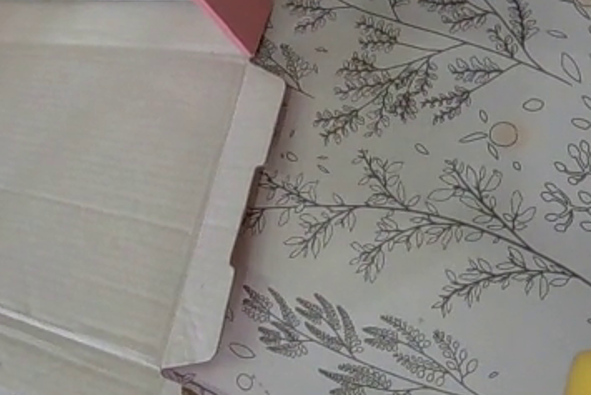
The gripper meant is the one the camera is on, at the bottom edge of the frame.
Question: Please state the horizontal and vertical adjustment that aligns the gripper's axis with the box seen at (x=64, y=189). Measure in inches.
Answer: left 3.0 inches / down 2.9 inches

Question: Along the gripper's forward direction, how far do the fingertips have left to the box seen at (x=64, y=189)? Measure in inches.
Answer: approx. 7.3 inches

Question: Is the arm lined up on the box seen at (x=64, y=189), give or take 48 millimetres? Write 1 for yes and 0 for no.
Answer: 0

